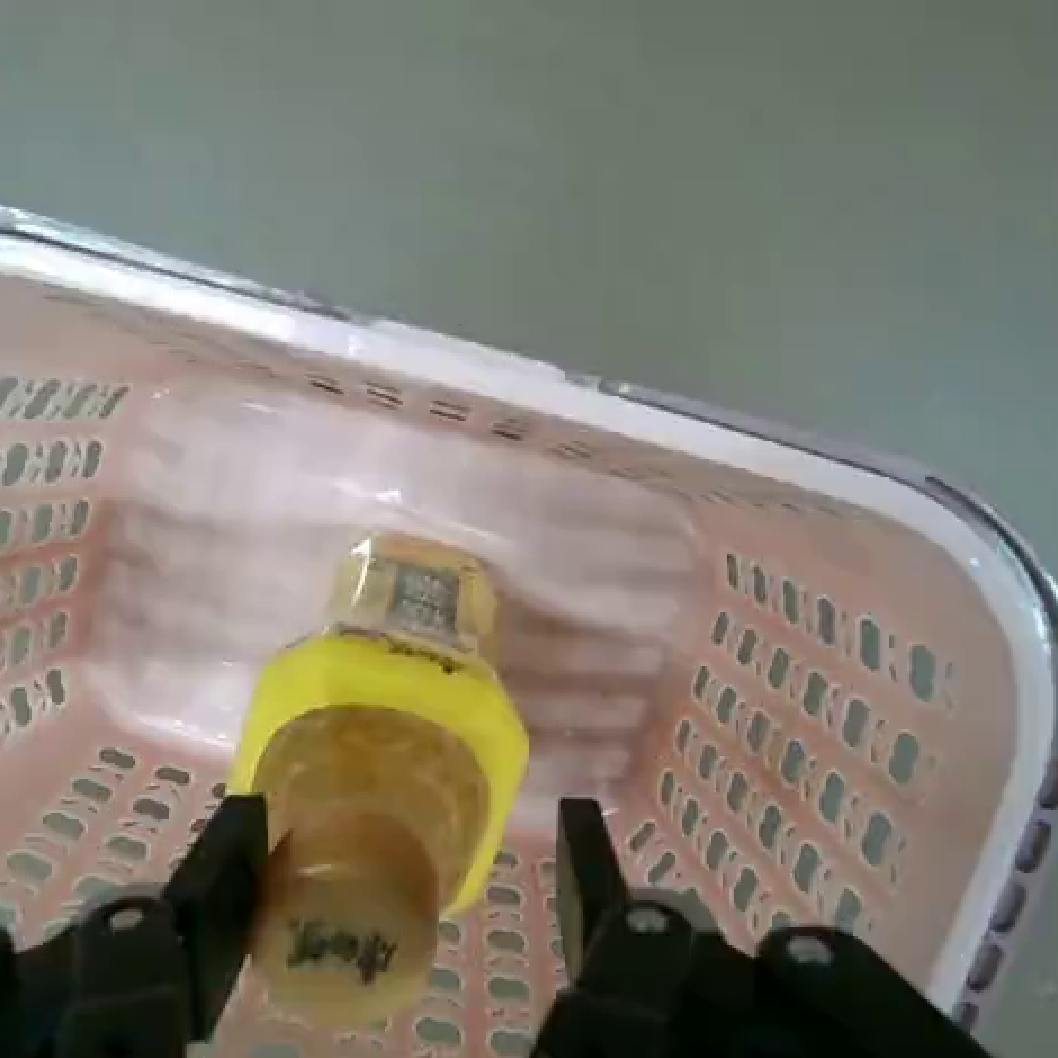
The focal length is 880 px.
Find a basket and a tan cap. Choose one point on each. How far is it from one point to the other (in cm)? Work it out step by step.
Basket: at (64, 471), depth ≈ 29.8 cm
Tan cap: at (345, 944), depth ≈ 13.4 cm
Gap in the image plane ≈ 14.7 cm
Depth gap = 29.8 - 13.4 = 16.4 cm
Total distance = sqrt(gap in the image plane^2 + depth gap^2) = sqrt(14.7^2 + 16.4^2) = 22.0 cm
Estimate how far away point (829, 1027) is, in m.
0.089
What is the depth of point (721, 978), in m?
0.103
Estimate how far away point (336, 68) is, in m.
0.320
